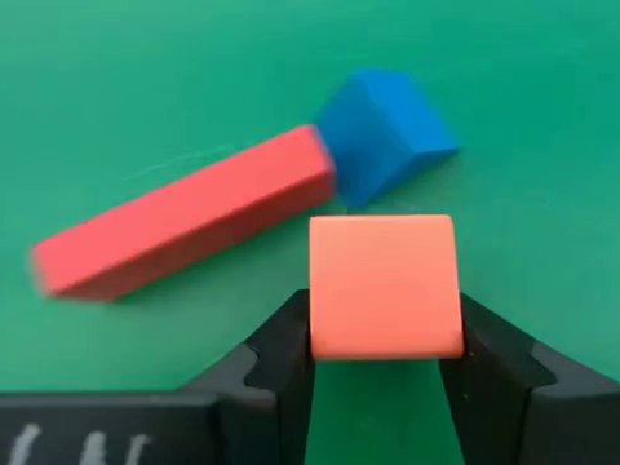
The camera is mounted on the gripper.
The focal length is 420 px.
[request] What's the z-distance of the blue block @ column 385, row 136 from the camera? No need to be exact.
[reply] 11 cm
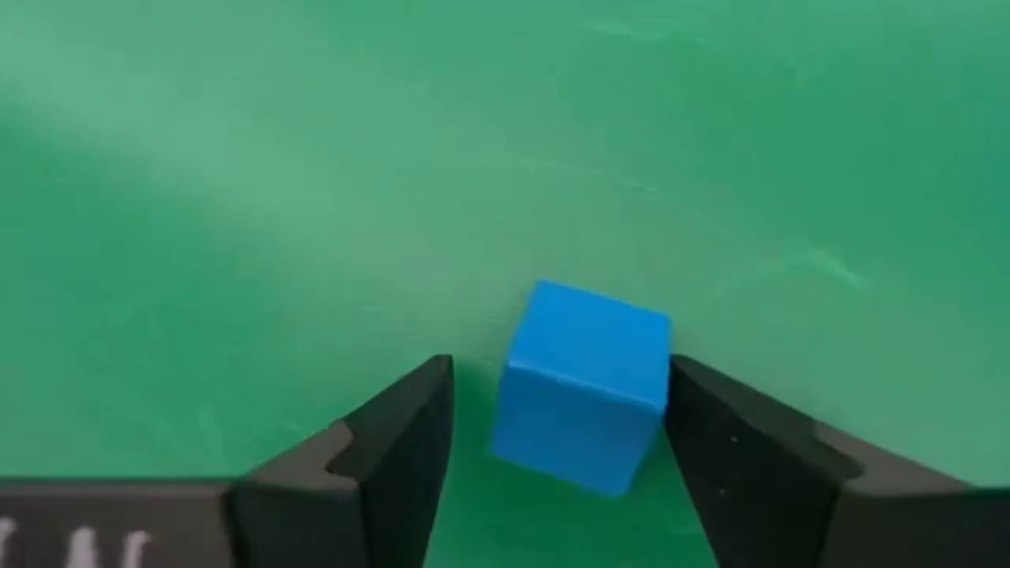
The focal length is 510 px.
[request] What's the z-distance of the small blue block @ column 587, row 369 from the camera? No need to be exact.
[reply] 9 cm
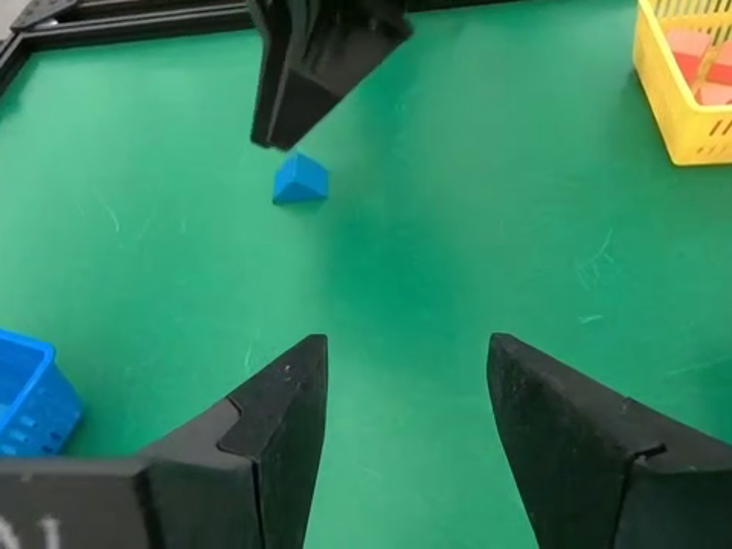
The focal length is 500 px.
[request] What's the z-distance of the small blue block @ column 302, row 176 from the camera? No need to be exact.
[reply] 34 cm
